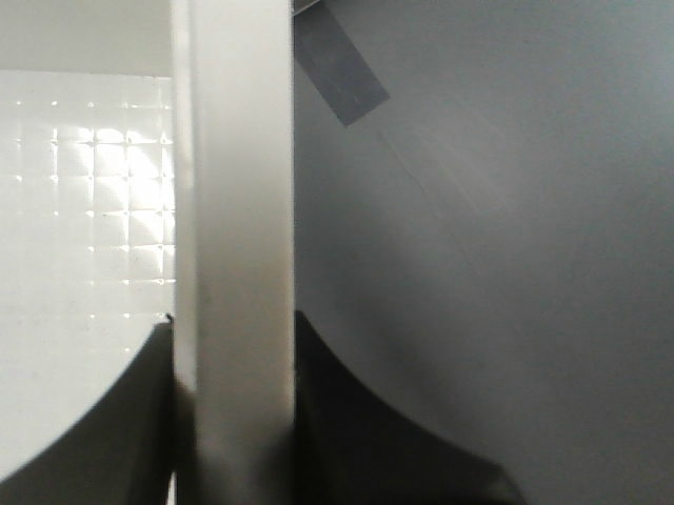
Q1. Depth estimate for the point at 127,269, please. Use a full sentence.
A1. The distance between the lens and the point at 127,269 is 0.273 m.

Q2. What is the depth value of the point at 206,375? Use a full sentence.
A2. From the look of it, the point at 206,375 is 0.090 m from the camera.

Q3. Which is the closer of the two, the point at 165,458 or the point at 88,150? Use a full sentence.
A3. Looking at the point at 165,458 and the point at 88,150, what sits nearer the lens is the point at 165,458.

